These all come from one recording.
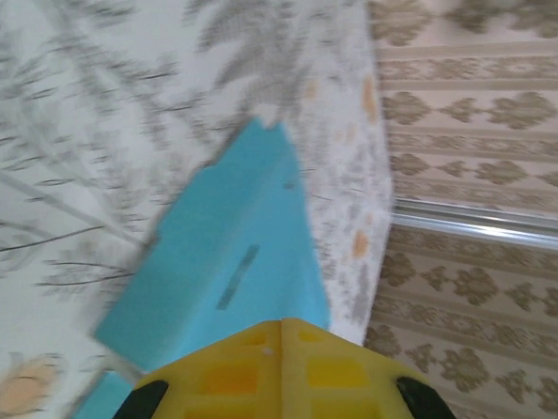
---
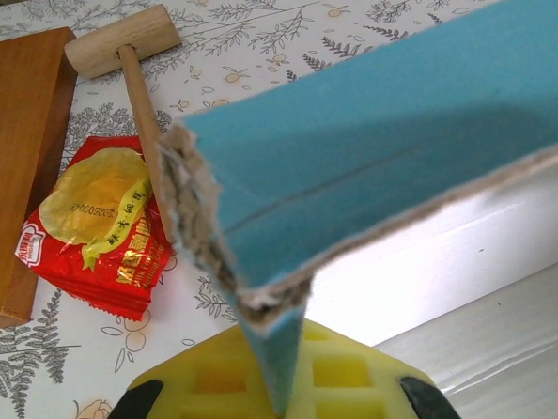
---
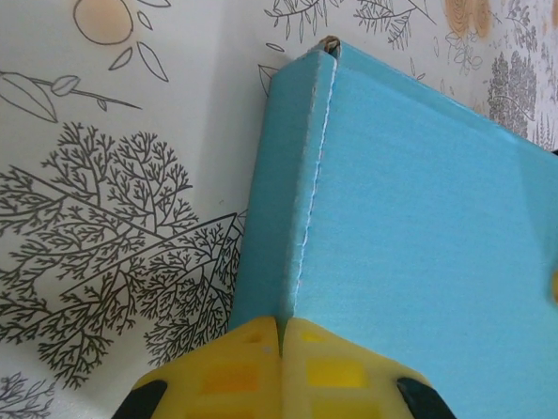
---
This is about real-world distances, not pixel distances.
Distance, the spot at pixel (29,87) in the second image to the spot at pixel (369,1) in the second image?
Approx. 24.1 cm
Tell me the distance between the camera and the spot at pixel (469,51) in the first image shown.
Approx. 38.0 cm
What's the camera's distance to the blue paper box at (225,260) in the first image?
Approx. 16.0 cm
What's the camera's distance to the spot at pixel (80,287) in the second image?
Approx. 16.6 cm
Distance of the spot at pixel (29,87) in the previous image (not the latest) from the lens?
Approx. 23.6 cm
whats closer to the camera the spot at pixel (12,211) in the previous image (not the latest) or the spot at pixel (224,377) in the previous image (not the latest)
The spot at pixel (224,377) in the previous image (not the latest)
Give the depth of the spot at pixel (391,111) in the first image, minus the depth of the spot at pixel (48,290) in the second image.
31.8 cm
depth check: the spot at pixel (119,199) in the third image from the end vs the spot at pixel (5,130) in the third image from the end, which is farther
The spot at pixel (119,199) in the third image from the end
